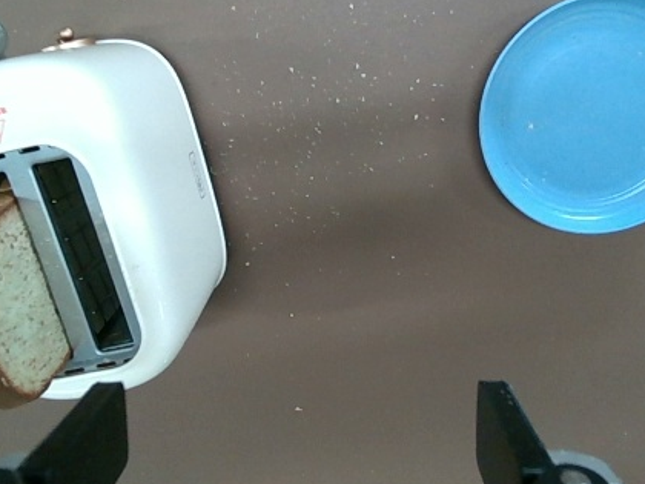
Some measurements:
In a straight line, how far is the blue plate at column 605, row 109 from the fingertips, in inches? Estimated at 16.3 inches.
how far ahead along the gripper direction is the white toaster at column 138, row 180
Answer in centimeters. 19.8 centimeters ahead.
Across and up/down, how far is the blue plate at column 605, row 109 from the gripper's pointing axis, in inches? It's 9.0 inches right and 3.2 inches up in the gripper's frame.
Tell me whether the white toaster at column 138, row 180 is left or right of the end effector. Left, that's it.
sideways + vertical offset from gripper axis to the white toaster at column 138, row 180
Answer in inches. You'd move 4.4 inches left and 1.5 inches up.
